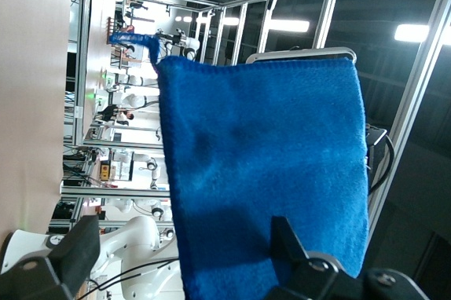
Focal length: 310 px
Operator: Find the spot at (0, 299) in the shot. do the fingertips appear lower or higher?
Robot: Higher.
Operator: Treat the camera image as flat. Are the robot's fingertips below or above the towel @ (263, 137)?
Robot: Below.
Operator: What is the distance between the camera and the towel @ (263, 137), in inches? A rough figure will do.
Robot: About 7 inches.
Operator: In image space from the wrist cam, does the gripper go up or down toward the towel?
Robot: Up.
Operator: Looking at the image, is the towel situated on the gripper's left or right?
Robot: Right.
